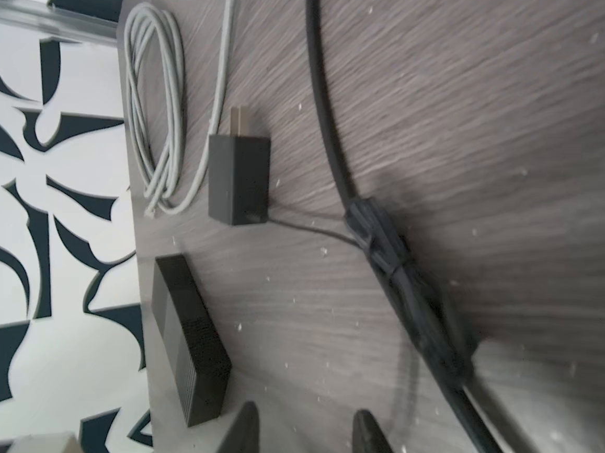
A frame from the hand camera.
How far ahead of the fingertips, along the approach axis, is the plug at pixel (237, 151)? Reply in plain English. -> The plug at pixel (237, 151): 130 mm.
How much left-right adjustment before the fingers are lined up with the plug at pixel (237, 151)? Reply in plain English. -> I'd say 37 mm left.
